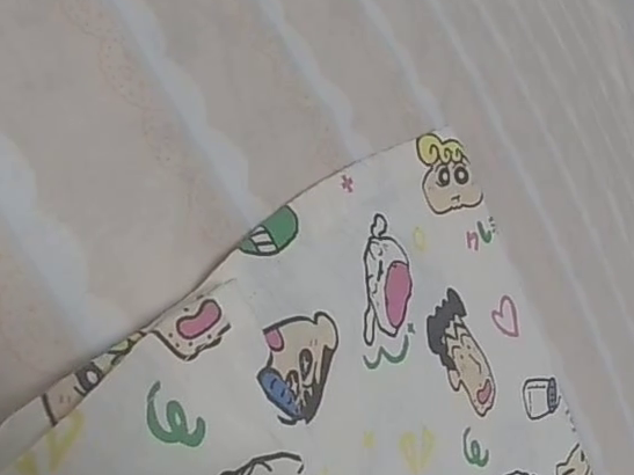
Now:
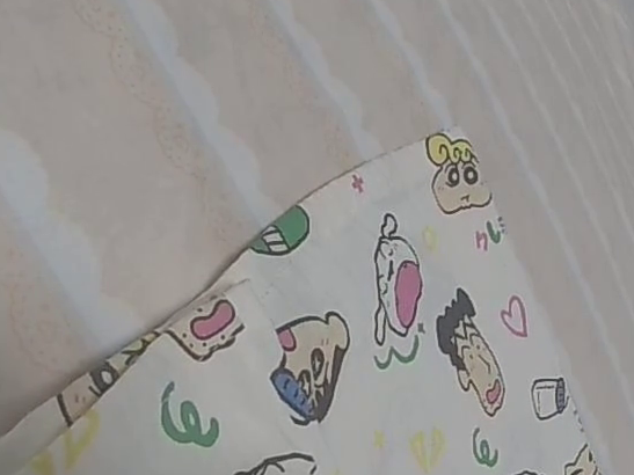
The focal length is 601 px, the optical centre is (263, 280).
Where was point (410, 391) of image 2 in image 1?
[400, 390]
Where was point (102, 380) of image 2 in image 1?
[87, 380]
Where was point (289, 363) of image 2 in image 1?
[276, 363]
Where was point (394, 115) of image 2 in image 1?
[384, 115]
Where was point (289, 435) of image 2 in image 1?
[276, 434]
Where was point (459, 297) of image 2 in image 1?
[449, 296]
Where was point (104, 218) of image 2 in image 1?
[92, 219]
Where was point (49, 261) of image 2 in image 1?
[36, 262]
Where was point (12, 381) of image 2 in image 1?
out of view
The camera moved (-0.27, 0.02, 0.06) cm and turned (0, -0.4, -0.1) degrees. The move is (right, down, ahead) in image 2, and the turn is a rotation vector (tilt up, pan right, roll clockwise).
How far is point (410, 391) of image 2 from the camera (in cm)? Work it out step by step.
Same point in image 1: (400, 390)
Lens distortion: small
Without the rotation = (400, 390) rotated by (0, 0.4, 0.1) degrees = (404, 390)
Disparity in x = 404 - 410 = -6 px, too small to triangulate
Depth by eye ≈ 24.4 cm
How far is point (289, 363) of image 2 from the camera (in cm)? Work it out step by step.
Same point in image 1: (276, 363)
Lens distortion: small
Without the rotation = (276, 363) rotated by (0, 0.4, 0.1) degrees = (280, 363)
Disparity in x = 280 - 289 = -9 px, too small to triangulate
Depth by eye ≈ 19.7 cm
